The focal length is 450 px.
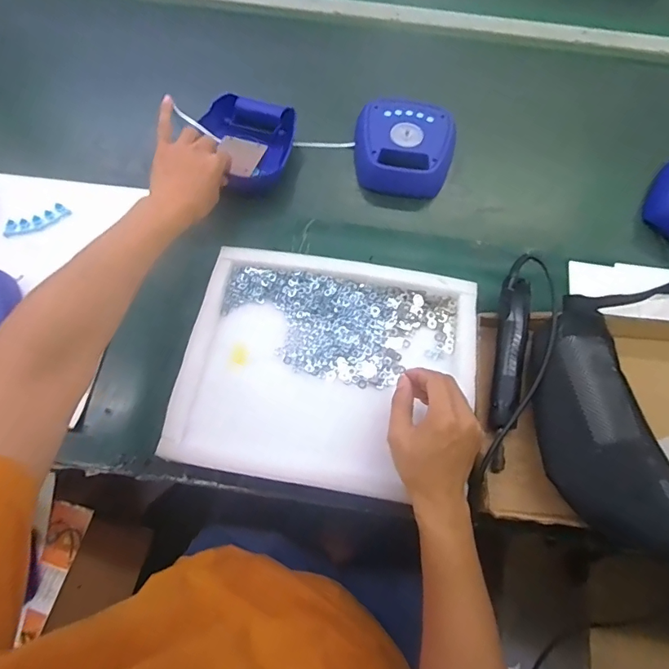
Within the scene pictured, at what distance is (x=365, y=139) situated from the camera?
720 mm

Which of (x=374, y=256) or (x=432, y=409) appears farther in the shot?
(x=374, y=256)

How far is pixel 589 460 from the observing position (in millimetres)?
524

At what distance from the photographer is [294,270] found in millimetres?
618

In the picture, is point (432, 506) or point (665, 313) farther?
point (665, 313)

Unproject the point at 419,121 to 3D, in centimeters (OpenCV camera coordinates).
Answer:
(13.8, -34.5, 73.6)

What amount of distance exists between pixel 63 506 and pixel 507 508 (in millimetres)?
819

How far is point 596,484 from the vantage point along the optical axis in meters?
0.507

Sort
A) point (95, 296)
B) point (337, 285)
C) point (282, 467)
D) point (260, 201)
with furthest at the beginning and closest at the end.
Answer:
point (260, 201) > point (337, 285) > point (282, 467) > point (95, 296)

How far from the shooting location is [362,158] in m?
0.721

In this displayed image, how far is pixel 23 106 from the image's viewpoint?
0.992 metres

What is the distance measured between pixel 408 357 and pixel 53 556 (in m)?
0.777

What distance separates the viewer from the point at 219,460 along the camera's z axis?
53.9 centimetres

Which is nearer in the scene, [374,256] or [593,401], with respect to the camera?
[593,401]

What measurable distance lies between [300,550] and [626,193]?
0.792m

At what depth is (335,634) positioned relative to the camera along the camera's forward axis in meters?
0.521

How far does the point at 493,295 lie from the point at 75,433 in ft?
1.845

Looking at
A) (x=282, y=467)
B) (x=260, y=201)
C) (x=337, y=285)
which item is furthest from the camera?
(x=260, y=201)

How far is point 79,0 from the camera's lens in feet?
2.923

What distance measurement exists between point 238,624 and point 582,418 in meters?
0.455

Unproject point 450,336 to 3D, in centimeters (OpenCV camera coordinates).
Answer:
(15.4, 0.3, 60.0)

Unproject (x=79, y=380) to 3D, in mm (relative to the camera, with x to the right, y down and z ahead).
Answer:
(-234, 42, 417)

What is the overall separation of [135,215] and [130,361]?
0.201m
